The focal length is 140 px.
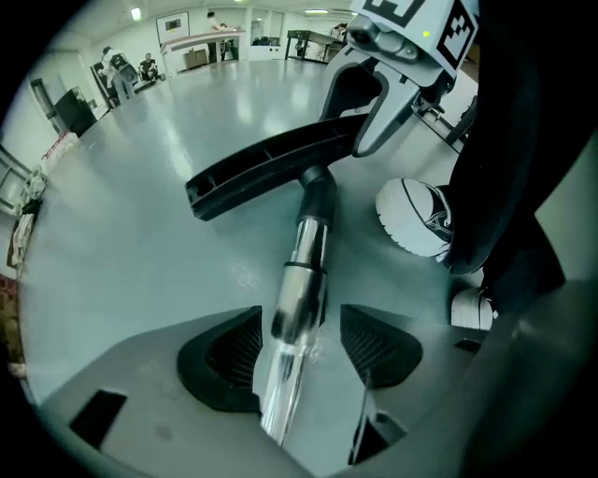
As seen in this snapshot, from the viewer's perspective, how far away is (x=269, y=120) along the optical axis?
26.4cm

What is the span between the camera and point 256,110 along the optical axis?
0.915 feet

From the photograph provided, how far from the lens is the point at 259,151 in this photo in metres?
0.137

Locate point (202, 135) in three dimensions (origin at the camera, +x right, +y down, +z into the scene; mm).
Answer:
(-227, -228, 233)

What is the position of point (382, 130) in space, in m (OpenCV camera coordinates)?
(0.081, -0.113, 0.116)

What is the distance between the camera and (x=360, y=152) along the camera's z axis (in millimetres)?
143

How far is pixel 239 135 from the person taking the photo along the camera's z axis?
236 millimetres

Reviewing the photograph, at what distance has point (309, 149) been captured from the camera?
0.473 ft

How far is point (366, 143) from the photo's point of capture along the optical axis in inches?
5.16

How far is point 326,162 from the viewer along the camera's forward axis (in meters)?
0.166

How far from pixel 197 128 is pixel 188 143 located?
0.194ft

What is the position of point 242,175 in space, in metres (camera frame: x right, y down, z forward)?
(-0.062, -0.063, 0.129)

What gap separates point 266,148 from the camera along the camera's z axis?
0.454 ft
